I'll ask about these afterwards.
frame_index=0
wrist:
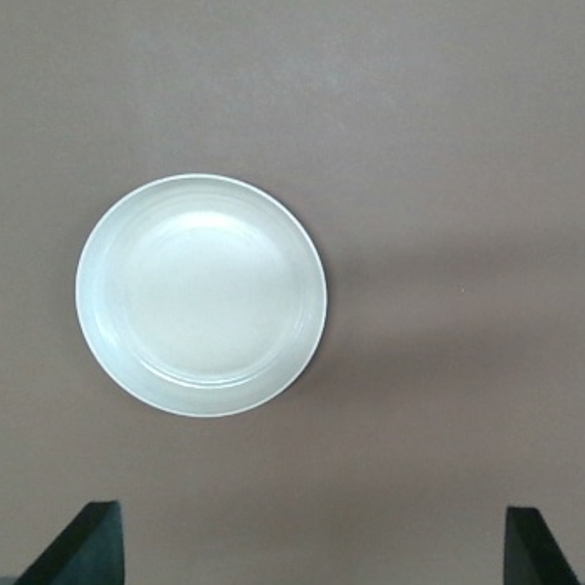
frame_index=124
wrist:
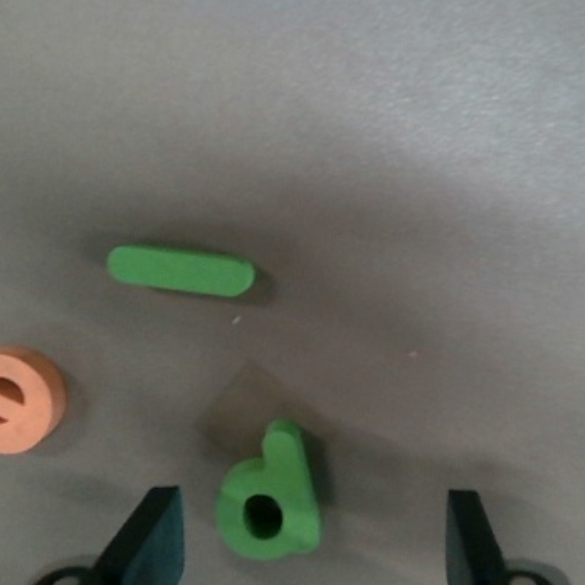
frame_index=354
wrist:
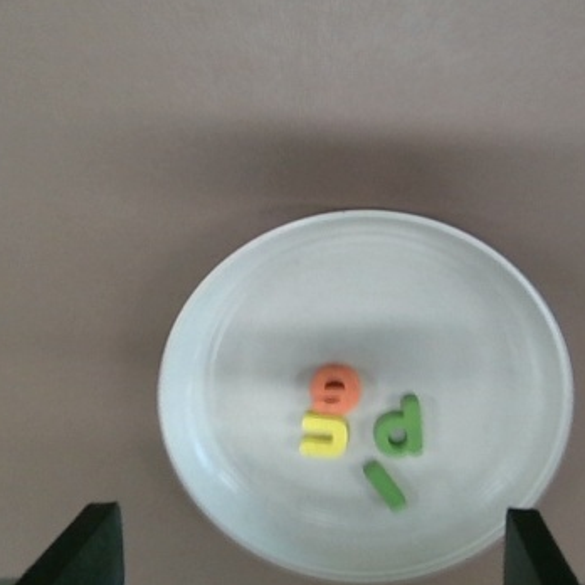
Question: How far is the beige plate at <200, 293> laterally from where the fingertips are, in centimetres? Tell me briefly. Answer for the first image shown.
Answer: Laterally, the beige plate at <200, 293> lies away from the gripper tips by 11.9 centimetres left.

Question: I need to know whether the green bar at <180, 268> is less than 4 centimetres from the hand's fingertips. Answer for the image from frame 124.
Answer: no

